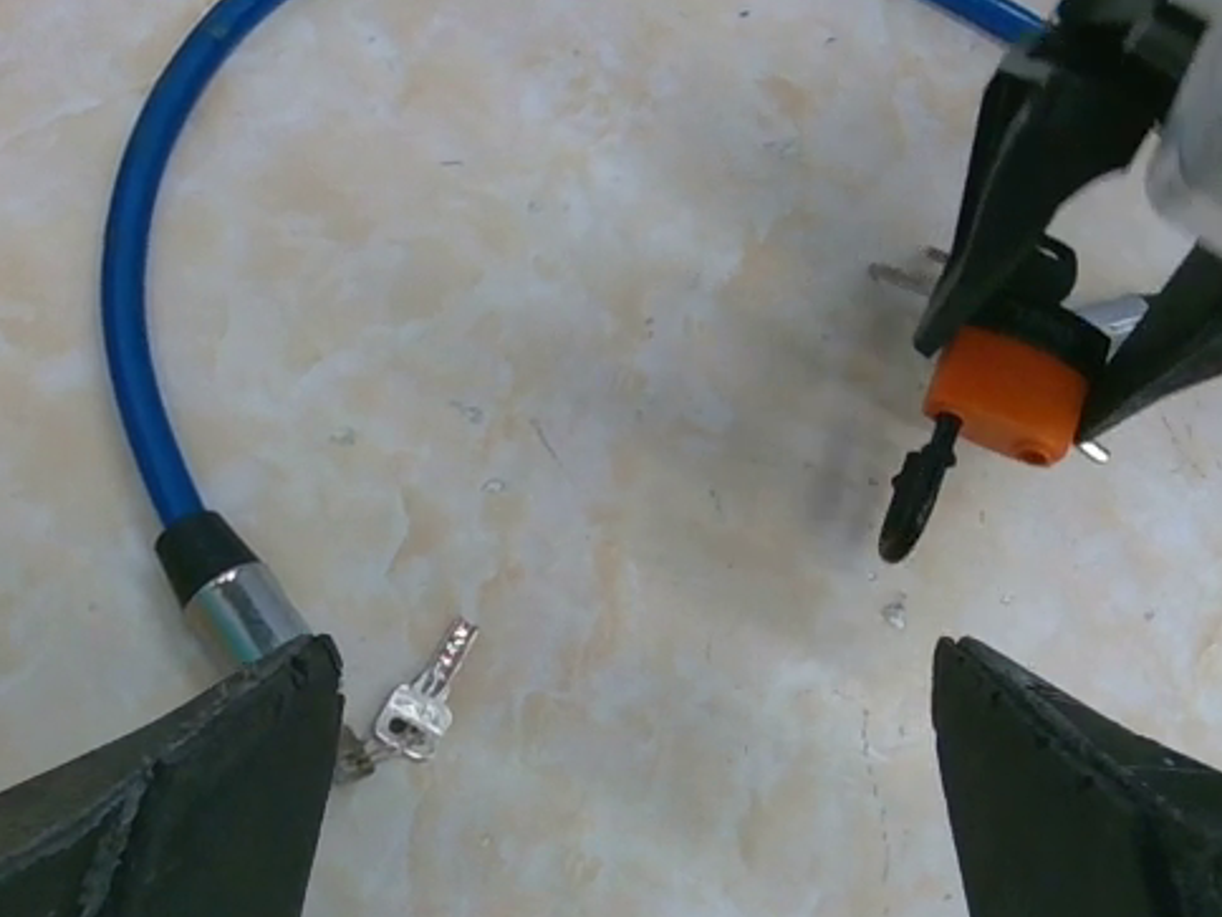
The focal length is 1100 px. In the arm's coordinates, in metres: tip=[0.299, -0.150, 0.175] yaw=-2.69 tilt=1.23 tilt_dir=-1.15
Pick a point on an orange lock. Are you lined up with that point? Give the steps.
Orange lock: at (1006, 387)
Going straight down, the gripper lands at: (569, 806)
Offset right in the image ~ 0.116 m
Offset up in the image ~ 0.111 m
Image right, in the arm's axes = (cos(yaw), sin(yaw)) = (cos(-2.69), sin(-2.69)) = (-0.900, -0.436)
Image up, in the arm's axes = (-sin(yaw), cos(yaw)) = (0.436, -0.900)
Move = offset right * image right + offset up * image up = 0.116 * (-0.900, -0.436) + 0.111 * (0.436, -0.900) = (-0.056, -0.150) m
Goal = tip + move = (0.299, -0.150) + (-0.056, -0.150) = (0.243, -0.300) m
Length of the move = sqrt((-0.056)**2 + (-0.150)**2) = 0.160 m
Lined up (within 0.02 m)? 0.160 >= 0.02, so no
